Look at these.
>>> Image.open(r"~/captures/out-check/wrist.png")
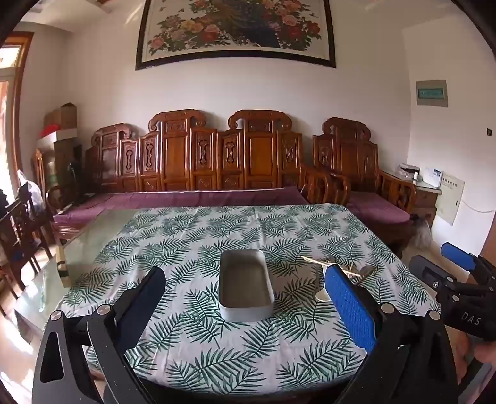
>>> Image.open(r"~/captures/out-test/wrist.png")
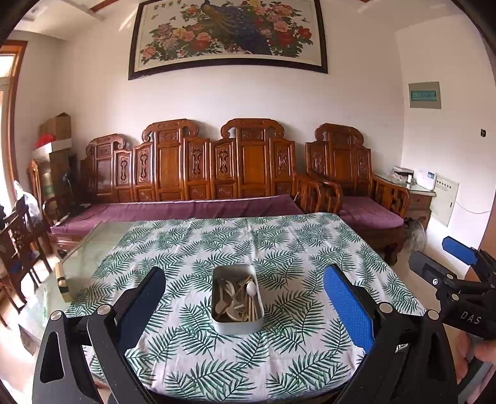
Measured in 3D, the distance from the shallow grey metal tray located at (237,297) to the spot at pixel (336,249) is 18 in.
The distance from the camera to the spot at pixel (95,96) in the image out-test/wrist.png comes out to 52 in.
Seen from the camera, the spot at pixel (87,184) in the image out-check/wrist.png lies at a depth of 59 in.
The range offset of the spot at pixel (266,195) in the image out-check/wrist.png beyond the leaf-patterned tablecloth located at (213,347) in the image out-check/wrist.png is 44 in.
